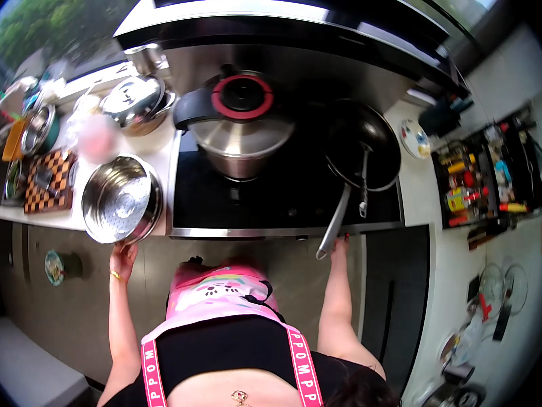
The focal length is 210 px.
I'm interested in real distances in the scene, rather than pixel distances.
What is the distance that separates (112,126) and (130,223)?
0.349 metres

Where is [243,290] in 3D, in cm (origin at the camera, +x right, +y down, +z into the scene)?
(-6.3, 21.1, 47.1)

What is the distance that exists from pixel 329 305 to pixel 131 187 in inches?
24.29

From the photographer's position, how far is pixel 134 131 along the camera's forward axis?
1.862ft

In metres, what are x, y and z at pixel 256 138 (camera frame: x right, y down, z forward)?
(-0.032, -0.149, 0.461)

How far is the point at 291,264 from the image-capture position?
1.198 m

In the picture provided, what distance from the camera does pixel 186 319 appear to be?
23.9 centimetres

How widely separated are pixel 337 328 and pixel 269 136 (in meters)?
0.426

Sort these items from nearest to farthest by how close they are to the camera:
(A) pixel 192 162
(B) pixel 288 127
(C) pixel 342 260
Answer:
(B) pixel 288 127, (C) pixel 342 260, (A) pixel 192 162

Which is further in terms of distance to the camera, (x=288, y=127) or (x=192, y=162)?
(x=192, y=162)

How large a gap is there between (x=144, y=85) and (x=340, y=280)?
0.848 meters

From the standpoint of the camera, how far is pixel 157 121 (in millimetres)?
591

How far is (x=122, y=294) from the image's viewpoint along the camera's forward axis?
1.228 feet

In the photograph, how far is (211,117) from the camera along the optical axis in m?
0.393

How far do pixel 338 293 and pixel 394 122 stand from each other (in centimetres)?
76.0

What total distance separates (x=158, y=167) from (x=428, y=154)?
3.711 ft

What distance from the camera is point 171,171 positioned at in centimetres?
61.8

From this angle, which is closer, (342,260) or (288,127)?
(288,127)

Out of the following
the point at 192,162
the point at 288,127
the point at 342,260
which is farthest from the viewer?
the point at 192,162

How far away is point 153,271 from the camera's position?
45.00 inches

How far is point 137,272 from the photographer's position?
1.129m

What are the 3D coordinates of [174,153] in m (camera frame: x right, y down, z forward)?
(-0.322, -0.167, 0.628)
